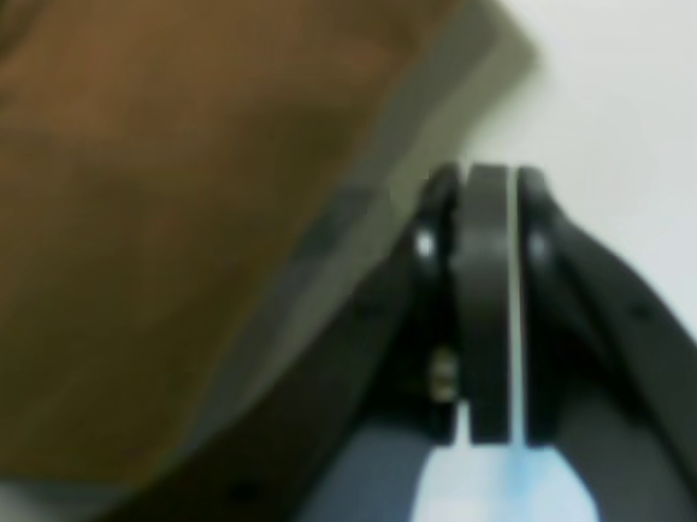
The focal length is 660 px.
Which one is closer to the lens, the surface at (x=669, y=416) or the surface at (x=295, y=57), in this image?

The surface at (x=669, y=416).

I'd like to know the distance between the surface at (x=295, y=57) and the surface at (x=36, y=340).

10.3 cm.

Can you tell how far the surface at (x=523, y=516) is from the camera?

17.5 cm.

